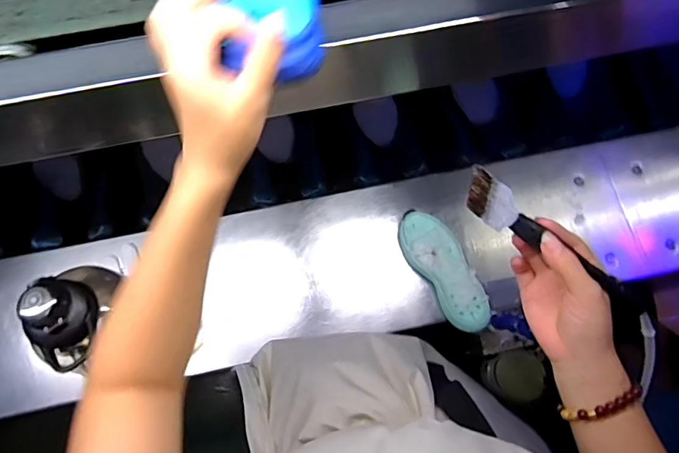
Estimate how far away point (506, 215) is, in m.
0.364
